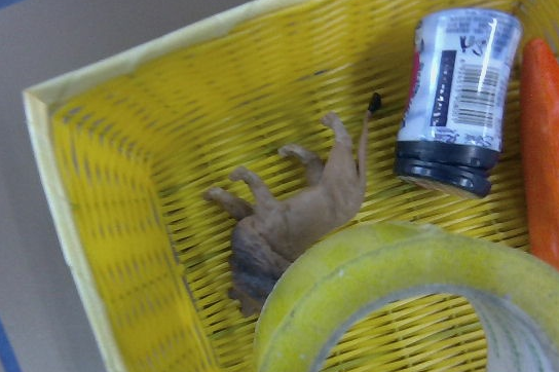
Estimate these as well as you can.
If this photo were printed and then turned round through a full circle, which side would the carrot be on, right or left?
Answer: Right.
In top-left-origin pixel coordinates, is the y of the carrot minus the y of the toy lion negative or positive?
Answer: Negative.
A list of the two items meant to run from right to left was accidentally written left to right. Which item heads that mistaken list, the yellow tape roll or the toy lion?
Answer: The toy lion.
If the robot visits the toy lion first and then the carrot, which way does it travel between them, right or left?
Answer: Right.
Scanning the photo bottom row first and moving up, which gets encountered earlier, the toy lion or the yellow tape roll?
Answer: The yellow tape roll.
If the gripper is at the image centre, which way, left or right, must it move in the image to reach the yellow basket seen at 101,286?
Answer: Left.
